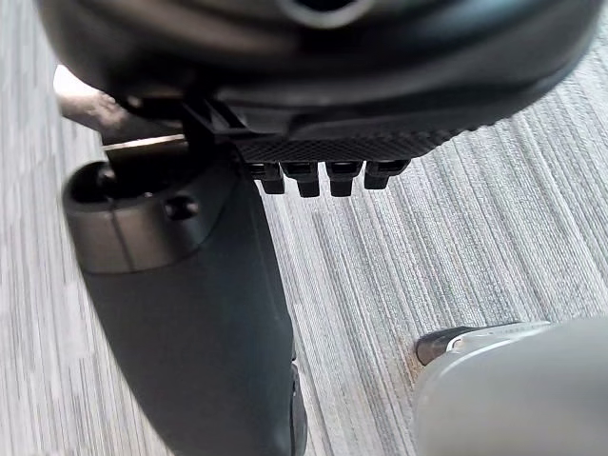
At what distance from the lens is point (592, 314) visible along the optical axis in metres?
0.444

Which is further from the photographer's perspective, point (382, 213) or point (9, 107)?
point (9, 107)

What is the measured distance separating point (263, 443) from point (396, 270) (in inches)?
20.31

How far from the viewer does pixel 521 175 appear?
501 millimetres

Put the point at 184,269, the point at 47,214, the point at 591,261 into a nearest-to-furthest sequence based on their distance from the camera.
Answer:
the point at 184,269
the point at 591,261
the point at 47,214

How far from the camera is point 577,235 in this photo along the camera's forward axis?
1.525 ft

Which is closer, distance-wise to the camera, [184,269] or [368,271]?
[184,269]

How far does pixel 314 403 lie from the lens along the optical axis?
55.8cm

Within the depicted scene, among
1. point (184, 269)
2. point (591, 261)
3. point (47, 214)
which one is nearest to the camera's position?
point (184, 269)

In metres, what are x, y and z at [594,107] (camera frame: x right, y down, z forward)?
(0.503, -0.210, 0.480)

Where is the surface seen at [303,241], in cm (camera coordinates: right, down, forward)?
(-0.1, 2.9, 61.4)

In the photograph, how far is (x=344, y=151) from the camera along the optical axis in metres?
0.075

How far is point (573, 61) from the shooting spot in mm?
45

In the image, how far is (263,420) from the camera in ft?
0.206

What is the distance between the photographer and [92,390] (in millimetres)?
765

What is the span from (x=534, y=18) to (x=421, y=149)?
0.132 ft

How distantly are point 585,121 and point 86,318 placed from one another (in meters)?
1.218

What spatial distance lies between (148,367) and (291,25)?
0.197 feet

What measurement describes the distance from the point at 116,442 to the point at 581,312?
3.407 feet

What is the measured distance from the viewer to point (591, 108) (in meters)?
0.481

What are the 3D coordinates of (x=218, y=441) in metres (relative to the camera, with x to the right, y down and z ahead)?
(-0.018, 0.045, 0.060)

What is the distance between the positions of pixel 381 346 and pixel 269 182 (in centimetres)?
50.2

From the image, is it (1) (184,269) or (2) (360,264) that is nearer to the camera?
(1) (184,269)
